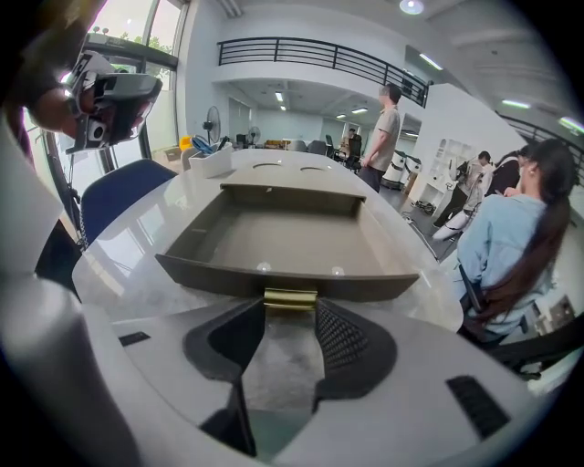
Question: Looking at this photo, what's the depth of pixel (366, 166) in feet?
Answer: 4.0 feet

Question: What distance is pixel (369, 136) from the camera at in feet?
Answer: 18.5 feet

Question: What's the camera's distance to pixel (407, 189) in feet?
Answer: 9.6 feet

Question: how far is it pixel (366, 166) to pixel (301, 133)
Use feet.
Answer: 20.2 feet

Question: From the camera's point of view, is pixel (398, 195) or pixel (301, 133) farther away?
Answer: Pixel (301, 133)

